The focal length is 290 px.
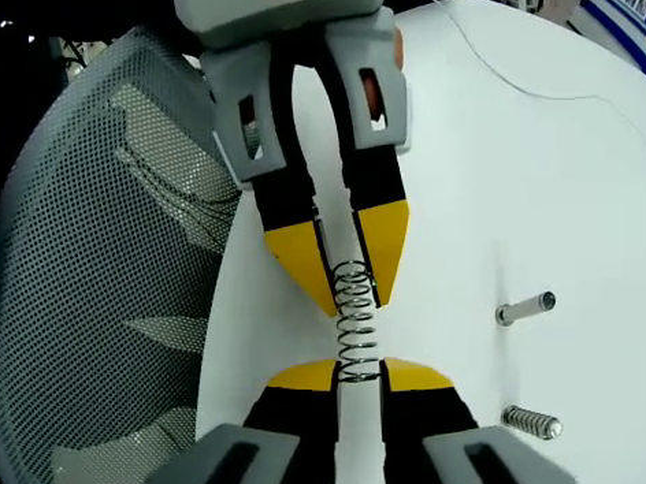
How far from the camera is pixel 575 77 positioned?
0.276 m

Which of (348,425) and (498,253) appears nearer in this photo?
(348,425)

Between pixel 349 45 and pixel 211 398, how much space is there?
0.763ft

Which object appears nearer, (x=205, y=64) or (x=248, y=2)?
(x=248, y=2)

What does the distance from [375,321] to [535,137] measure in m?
0.259

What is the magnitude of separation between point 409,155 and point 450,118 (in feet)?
0.235

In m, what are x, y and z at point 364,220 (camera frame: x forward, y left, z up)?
(0.110, -0.016, 0.008)

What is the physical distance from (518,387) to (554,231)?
0.460ft

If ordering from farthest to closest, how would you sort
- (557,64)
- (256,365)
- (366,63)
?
(557,64)
(256,365)
(366,63)

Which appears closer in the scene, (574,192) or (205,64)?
(205,64)

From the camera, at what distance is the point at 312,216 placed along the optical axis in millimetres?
111

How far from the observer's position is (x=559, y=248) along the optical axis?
0.190 metres

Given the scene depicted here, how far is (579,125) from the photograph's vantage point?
0.238 m

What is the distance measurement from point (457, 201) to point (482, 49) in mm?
282

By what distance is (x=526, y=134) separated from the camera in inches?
9.34

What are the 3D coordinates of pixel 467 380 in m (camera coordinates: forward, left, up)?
(0.167, -0.097, -0.099)

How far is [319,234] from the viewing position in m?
0.114

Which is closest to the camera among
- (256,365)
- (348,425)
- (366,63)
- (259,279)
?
(366,63)

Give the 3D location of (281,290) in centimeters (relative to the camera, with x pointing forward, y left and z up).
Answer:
(20.7, 3.1, -3.5)

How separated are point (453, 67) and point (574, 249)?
0.843ft

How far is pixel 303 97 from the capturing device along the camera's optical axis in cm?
28.0

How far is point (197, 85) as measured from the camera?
0.200 m

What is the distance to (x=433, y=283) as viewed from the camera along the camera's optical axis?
0.642 ft
